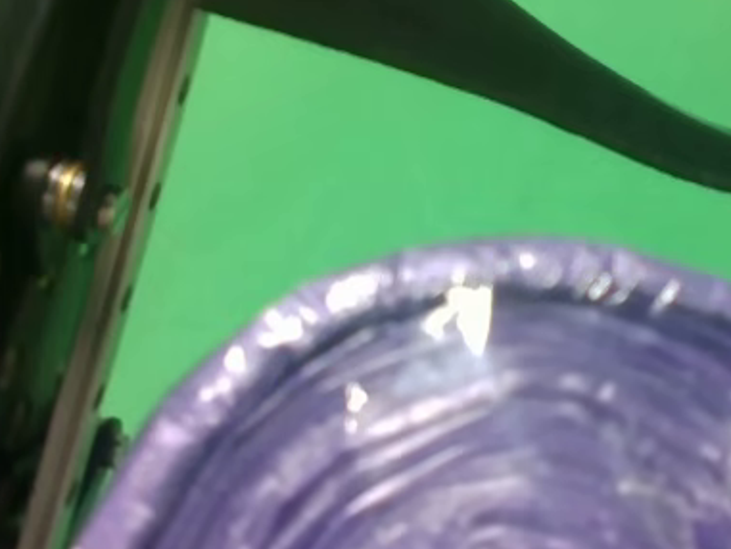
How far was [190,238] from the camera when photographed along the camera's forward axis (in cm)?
50.8

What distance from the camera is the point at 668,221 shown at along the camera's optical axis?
43.1 cm

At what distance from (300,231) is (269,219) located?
1.6 centimetres

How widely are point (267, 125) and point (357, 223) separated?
66 millimetres

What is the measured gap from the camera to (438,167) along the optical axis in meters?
0.47

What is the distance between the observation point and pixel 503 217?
0.46 m

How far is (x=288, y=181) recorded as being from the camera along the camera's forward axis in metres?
0.50

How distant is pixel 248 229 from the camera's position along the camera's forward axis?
49.8 centimetres

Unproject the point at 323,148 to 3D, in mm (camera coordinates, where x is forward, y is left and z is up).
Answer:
(497, 18, 53)

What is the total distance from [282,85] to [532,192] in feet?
0.42

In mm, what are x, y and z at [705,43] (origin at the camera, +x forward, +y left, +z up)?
(440, -130, 89)

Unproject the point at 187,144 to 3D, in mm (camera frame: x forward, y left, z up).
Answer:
(523, 78, 57)

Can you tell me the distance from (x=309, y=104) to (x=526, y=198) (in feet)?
0.36

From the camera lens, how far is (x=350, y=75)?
503 mm

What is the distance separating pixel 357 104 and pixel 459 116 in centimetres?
4.7

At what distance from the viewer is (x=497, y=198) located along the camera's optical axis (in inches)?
18.09

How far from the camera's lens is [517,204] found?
45.6 centimetres
